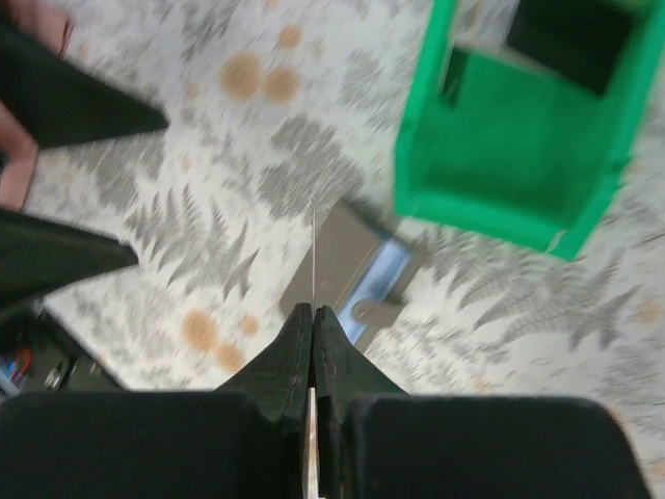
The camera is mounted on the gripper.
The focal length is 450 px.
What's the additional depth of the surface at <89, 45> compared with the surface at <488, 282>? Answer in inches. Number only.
4.4
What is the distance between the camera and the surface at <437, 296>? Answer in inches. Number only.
13.8
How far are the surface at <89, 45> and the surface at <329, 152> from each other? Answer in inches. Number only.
11.3
